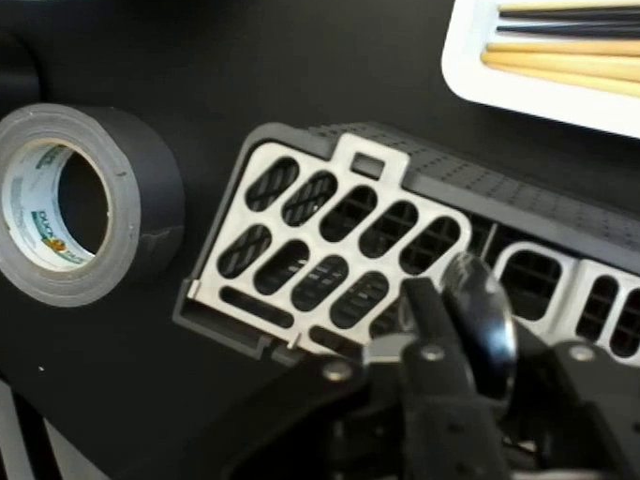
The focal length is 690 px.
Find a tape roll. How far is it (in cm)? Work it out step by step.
Position in the image: (136, 199)
Endpoints: (78, 109), (78, 307)
Size in the image = 307 − 109 = 198 px
True size ≈ 11.5 cm
Distance from the camera = focal length × true size ÷ size in the image = 690 × 11.5 ÷ 198 = 40.1 cm
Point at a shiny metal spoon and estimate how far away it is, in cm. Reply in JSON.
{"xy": [498, 334], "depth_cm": 14.0}
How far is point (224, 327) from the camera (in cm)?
25.5
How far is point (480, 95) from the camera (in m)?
0.320
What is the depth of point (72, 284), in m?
0.406
